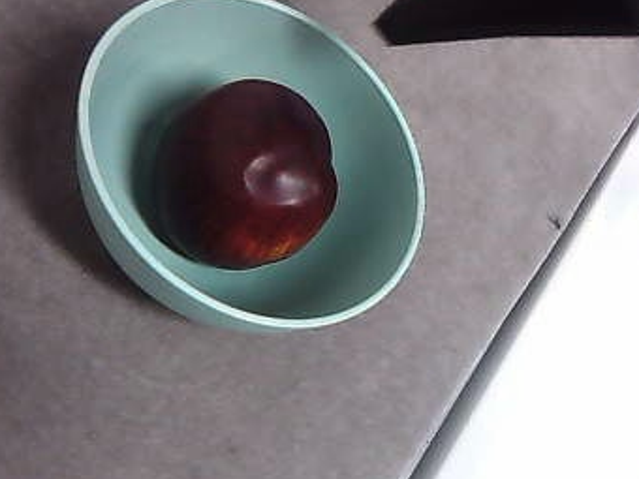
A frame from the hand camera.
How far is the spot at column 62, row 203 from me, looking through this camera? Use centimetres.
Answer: About 30.7 centimetres.
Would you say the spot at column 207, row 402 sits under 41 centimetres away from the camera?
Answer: yes
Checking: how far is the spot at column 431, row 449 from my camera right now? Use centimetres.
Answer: It's roughly 34.0 centimetres from the lens.
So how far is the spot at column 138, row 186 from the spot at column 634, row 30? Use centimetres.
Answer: That's roughly 17.7 centimetres.
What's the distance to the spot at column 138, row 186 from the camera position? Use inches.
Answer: Somewhere near 12.6 inches.
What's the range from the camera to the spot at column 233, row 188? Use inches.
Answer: That's 11.1 inches.
